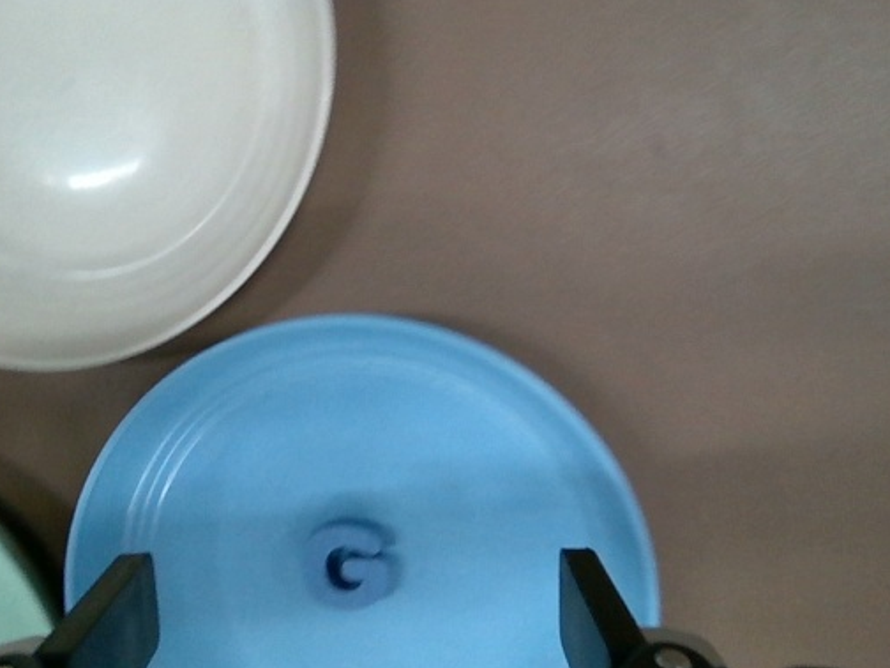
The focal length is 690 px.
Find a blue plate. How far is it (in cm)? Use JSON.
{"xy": [355, 493], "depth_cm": 23.6}
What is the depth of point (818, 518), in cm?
23.7
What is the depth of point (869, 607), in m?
0.24
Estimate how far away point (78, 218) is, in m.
0.24
